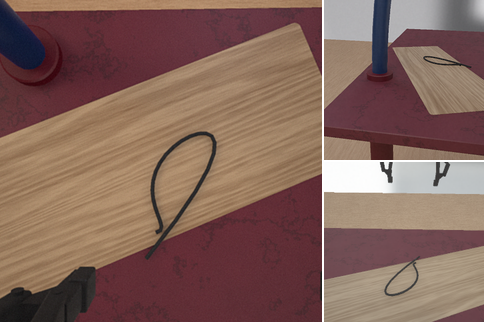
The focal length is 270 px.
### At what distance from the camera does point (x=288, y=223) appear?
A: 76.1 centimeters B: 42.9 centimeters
B: 42.9 centimeters

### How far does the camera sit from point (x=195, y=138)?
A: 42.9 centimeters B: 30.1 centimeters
A: 42.9 centimeters

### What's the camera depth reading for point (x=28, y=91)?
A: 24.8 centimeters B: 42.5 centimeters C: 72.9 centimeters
B: 42.5 centimeters

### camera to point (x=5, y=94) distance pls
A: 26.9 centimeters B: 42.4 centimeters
B: 42.4 centimeters

